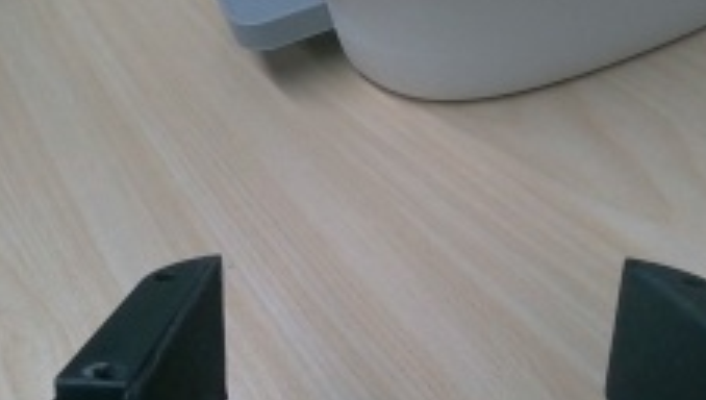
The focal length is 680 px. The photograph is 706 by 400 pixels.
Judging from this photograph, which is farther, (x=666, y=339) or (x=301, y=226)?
(x=301, y=226)

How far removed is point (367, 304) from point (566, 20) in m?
0.099

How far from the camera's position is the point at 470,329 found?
0.169m

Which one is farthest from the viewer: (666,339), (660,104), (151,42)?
(151,42)

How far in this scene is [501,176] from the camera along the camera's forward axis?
200 millimetres

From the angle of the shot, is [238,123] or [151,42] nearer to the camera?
[238,123]

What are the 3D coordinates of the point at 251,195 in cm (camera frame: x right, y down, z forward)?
(-3.2, -0.1, 21.6)

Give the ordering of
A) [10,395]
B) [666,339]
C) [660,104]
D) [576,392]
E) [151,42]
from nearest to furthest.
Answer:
[666,339] < [576,392] < [10,395] < [660,104] < [151,42]

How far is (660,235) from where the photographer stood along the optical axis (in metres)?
0.176

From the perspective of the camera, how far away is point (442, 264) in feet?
0.604

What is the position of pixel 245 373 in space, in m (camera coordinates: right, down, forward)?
(-0.028, 0.045, 0.174)

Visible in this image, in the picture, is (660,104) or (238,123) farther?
(238,123)

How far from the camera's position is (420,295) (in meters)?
0.179

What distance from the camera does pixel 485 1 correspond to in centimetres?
19.0

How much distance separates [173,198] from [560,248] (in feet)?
0.400

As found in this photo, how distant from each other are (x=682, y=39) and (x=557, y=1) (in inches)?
2.26

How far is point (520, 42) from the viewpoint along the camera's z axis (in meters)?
0.202

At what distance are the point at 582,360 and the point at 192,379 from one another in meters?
0.107

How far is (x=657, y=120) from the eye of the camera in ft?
0.664

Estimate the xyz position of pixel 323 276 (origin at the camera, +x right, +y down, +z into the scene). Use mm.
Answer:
(-8, 22, 189)

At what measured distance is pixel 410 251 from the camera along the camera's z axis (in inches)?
7.44

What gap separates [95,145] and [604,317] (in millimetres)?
183
